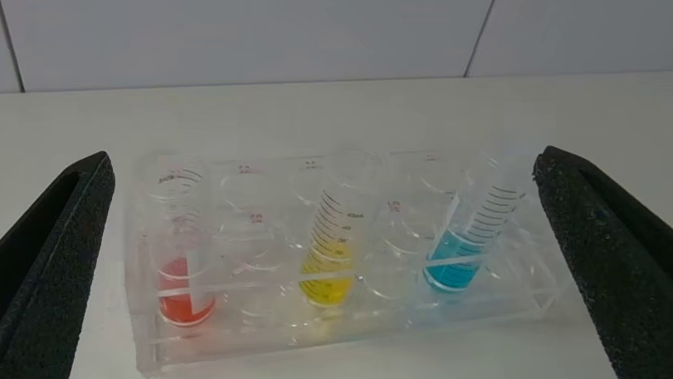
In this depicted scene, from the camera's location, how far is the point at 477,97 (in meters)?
0.514

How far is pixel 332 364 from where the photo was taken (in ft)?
0.980

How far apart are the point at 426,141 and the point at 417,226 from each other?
0.100 meters

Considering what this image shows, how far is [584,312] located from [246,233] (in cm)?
22.2

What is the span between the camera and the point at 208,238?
336 millimetres

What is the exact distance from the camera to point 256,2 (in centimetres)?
42.1

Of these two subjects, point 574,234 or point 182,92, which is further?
point 182,92

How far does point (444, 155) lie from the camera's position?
1.447ft

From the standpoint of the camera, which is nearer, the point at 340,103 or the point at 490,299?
the point at 490,299

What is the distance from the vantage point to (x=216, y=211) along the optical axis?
35.9 centimetres

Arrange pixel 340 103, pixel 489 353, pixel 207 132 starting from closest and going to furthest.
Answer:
pixel 489 353 < pixel 207 132 < pixel 340 103

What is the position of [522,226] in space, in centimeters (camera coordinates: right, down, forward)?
(13.1, 2.6, 39.6)

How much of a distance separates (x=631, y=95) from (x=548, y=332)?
0.329m

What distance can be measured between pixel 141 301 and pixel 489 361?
8.02 inches

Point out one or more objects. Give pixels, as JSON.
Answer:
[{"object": "clear rack", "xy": [341, 337]}]

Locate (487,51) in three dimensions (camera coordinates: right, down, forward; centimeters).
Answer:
(14.2, -13.1, 52.4)

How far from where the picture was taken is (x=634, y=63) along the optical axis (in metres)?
0.588

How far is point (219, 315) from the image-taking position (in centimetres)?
29.9
